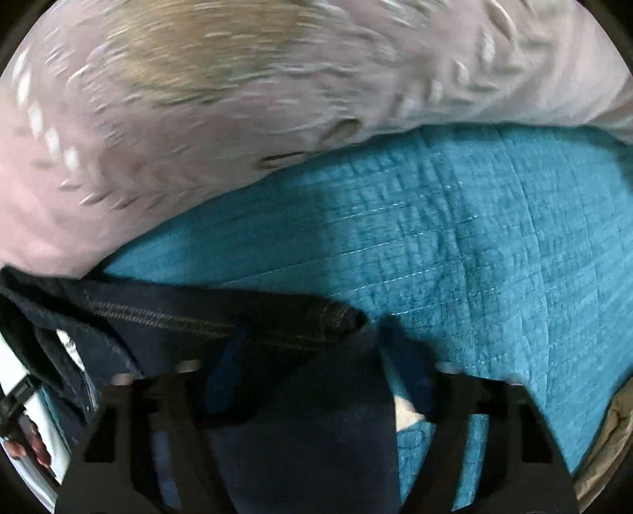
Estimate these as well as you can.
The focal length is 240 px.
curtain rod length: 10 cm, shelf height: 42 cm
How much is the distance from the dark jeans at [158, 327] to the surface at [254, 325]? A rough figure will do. approximately 0.06 m
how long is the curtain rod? the curtain rod is 10 cm long.
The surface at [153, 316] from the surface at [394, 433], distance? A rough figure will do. approximately 0.14 m
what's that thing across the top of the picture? a pale pink embroidered pillow
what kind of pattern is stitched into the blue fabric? quilted stitched lines
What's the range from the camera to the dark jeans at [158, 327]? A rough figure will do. approximately 0.11 m
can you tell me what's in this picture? a black gripper is over some dark denim on a blue quilted cover, with a pale pink embroidered pillow at the top.
